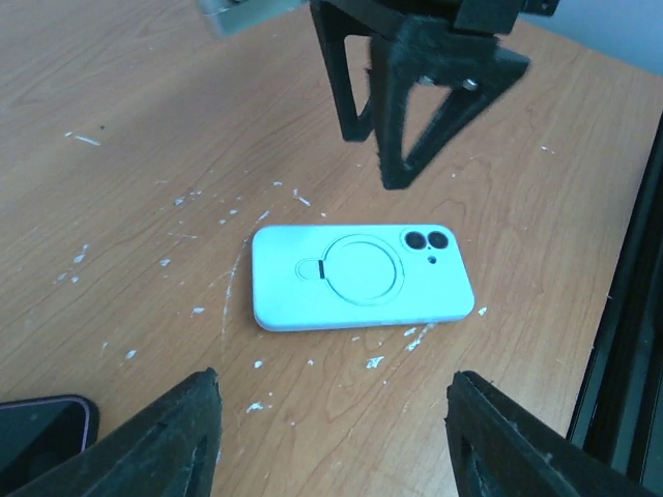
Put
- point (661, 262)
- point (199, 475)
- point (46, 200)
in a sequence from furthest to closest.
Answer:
1. point (661, 262)
2. point (46, 200)
3. point (199, 475)

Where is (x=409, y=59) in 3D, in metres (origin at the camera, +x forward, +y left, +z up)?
(0.141, -0.029, 0.067)

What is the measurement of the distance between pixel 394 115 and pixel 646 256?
0.988 feet

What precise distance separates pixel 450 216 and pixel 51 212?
0.31m

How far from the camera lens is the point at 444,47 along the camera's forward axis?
0.466ft

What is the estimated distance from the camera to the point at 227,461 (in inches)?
8.99

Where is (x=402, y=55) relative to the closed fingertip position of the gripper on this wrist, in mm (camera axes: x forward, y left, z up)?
(44, -24, 102)

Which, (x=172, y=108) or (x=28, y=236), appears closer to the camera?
(x=28, y=236)

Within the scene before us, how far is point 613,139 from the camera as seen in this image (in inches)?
16.37

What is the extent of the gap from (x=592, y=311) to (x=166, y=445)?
1.080ft

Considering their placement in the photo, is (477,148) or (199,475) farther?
(477,148)

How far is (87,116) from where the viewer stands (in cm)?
35.8

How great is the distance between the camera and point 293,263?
0.898ft

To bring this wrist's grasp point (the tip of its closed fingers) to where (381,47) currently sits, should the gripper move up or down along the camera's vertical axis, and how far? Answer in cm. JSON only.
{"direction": "up", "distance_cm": 10.7}

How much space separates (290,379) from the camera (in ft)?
0.84

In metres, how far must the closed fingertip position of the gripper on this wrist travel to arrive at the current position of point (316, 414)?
0.17

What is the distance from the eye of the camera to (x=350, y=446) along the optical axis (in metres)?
0.24

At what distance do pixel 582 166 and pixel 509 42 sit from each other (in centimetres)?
20.4

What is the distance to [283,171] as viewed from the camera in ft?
1.14

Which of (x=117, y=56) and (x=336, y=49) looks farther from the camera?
(x=117, y=56)

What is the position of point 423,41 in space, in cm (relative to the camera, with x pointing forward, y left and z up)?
(13.8, -3.3, 7.1)

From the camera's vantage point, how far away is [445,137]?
18.7 centimetres

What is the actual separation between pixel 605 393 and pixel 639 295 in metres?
0.09

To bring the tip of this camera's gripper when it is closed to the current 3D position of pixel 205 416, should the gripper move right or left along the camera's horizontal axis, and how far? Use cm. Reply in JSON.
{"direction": "left", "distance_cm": 2.6}

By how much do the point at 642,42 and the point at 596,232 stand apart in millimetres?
342

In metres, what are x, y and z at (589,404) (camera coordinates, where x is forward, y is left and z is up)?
(0.268, -0.175, -0.103)

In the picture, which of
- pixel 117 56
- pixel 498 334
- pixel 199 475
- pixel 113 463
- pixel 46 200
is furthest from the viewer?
pixel 117 56
